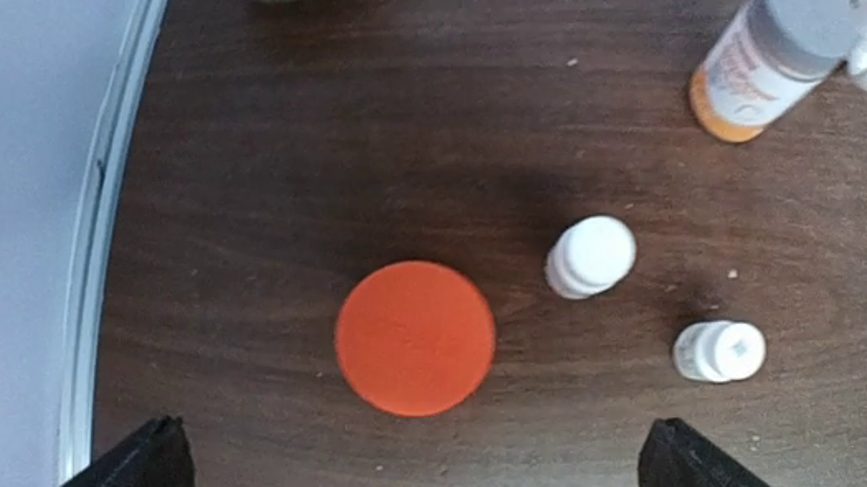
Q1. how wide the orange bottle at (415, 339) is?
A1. ~2.0in

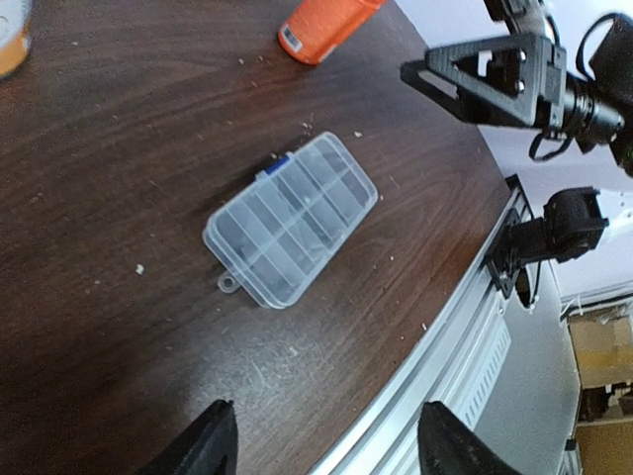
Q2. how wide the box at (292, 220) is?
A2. ~2.6in

